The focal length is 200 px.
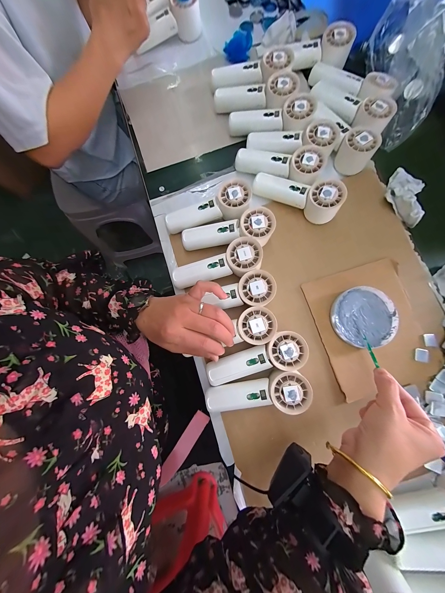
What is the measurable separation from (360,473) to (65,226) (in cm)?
189.5

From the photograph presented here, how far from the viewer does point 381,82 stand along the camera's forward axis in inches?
14.47

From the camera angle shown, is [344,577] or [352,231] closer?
[344,577]

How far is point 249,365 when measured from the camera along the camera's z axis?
0.312 meters

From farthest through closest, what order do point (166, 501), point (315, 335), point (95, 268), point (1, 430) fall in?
point (166, 501), point (95, 268), point (315, 335), point (1, 430)

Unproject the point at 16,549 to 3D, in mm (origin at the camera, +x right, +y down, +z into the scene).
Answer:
(-126, 155, 124)

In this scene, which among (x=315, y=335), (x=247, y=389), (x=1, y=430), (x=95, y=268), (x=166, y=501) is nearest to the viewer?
(x=1, y=430)

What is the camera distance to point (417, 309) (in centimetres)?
35.0

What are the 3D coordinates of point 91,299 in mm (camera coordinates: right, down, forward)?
(-202, 5, 312)

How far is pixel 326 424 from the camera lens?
0.328 m

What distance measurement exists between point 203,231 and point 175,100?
34.2 centimetres

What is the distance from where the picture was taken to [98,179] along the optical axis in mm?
547

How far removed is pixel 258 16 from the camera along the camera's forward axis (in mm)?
456

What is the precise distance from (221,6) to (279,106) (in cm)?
35.5

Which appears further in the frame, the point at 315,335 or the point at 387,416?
the point at 315,335

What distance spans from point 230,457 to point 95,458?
221 mm

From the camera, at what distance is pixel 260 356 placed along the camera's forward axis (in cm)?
31.1

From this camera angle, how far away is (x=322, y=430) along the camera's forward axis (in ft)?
1.069

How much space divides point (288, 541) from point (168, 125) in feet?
2.333

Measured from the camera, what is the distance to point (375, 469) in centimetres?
20.7

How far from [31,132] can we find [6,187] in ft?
4.335

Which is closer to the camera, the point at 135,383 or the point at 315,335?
the point at 135,383

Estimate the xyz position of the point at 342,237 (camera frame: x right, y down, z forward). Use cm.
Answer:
(22.1, -10.9, 37.2)
